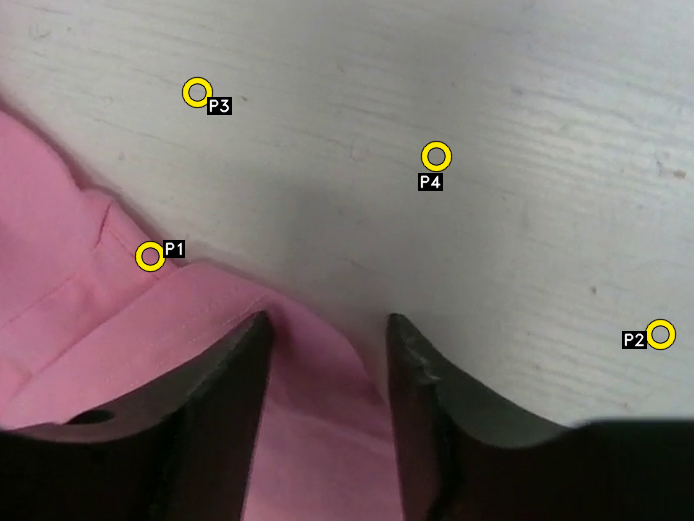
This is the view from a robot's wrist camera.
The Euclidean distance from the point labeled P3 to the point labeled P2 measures 0.138 m.
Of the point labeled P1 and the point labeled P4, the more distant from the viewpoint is the point labeled P1.
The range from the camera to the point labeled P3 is 0.138 m.
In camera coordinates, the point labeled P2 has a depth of 0.131 m.
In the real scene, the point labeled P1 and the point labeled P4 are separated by 0.088 m, point to point.
